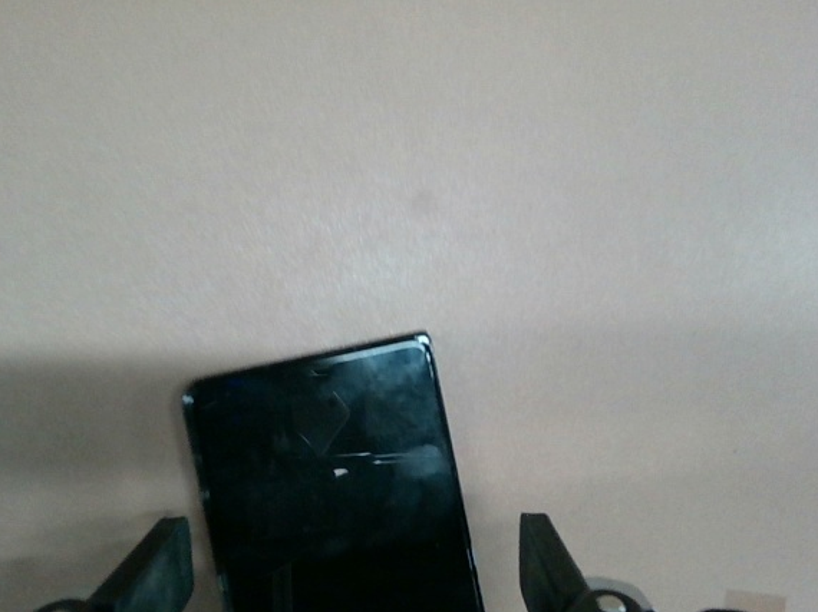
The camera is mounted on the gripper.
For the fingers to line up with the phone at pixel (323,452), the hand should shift 0.4 inches left.
